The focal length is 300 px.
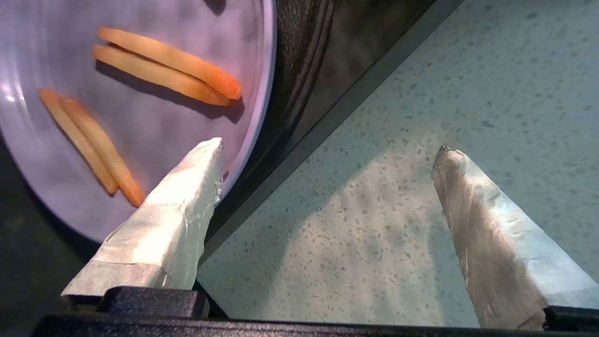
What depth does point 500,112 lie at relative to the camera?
15.1 centimetres

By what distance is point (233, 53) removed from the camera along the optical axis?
0.151 meters

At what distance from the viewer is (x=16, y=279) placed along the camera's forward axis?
204 millimetres

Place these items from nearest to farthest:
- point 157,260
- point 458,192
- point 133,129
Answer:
point 157,260
point 458,192
point 133,129

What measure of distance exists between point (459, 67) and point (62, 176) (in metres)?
0.247

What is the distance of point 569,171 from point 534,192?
0.016 metres

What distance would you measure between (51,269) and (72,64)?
142mm

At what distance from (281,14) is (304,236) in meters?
0.142

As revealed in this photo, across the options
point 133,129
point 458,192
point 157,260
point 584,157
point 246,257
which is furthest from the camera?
point 246,257

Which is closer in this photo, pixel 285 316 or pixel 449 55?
pixel 449 55

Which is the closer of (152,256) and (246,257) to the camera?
(152,256)

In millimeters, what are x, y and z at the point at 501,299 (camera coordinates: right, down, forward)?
(52, 34, 78)

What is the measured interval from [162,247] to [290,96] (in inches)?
3.53

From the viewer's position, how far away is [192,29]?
16.0 centimetres

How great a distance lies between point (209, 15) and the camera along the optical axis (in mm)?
154

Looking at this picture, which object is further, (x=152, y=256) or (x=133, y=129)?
(x=133, y=129)

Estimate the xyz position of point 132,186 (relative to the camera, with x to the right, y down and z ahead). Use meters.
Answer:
(-0.103, 0.010, 0.183)

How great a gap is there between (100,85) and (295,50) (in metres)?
0.137

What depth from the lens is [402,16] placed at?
118 mm

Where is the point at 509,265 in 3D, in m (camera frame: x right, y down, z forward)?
(0.052, 0.024, 0.075)

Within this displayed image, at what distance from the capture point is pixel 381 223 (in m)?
0.188

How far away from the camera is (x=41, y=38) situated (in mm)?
194

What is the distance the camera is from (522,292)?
0.230 feet
